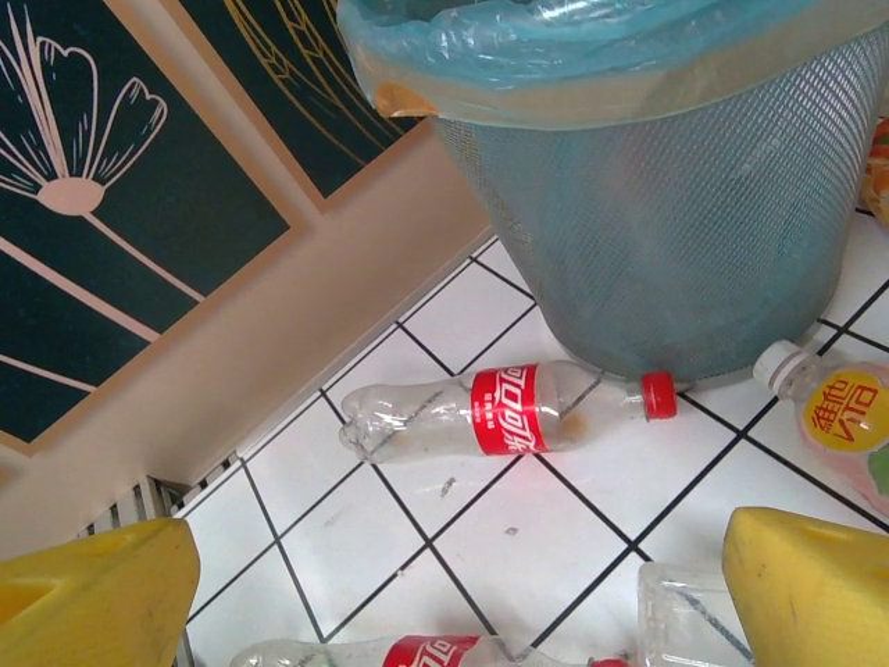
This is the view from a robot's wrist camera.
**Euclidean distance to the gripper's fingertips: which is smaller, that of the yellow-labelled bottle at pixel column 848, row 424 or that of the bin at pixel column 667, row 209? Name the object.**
bin

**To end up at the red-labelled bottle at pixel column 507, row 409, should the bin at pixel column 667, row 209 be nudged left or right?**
left

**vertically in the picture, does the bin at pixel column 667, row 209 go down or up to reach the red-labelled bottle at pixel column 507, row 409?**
down

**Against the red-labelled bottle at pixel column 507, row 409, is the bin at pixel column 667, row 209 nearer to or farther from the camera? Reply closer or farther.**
closer

